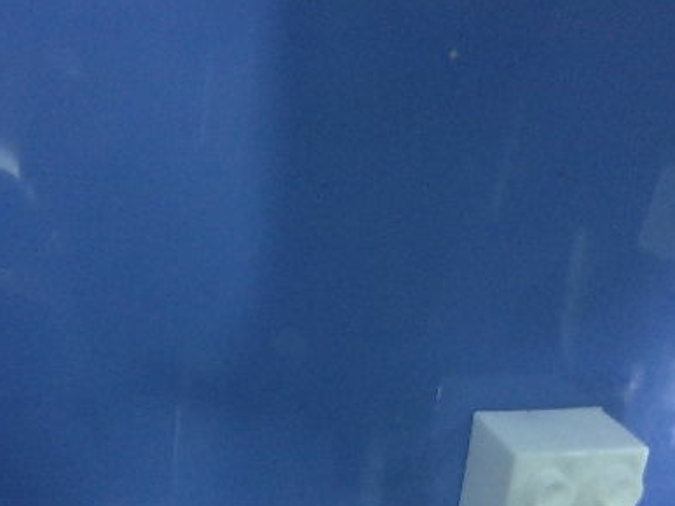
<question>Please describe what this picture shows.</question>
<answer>The picture shows a pale, studded toy building brick, partly cut off at the bottom right, against a smooth, slightly reflective blue surface.</answer>
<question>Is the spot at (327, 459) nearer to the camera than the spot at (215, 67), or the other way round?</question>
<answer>the spot at (215, 67)</answer>
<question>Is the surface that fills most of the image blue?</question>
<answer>Yes, the surface is blue.</answer>
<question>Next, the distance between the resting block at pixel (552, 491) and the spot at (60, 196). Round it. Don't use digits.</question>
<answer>eleven centimetres</answer>
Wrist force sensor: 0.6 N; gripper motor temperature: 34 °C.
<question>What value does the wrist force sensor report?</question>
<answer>The wrist force sensor reports 0.6 N.</answer>
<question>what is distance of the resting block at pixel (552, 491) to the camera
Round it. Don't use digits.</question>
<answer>seventeen centimetres</answer>
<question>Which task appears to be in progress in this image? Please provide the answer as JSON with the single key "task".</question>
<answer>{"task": "picking up or placing a toy building brick"}</answer>
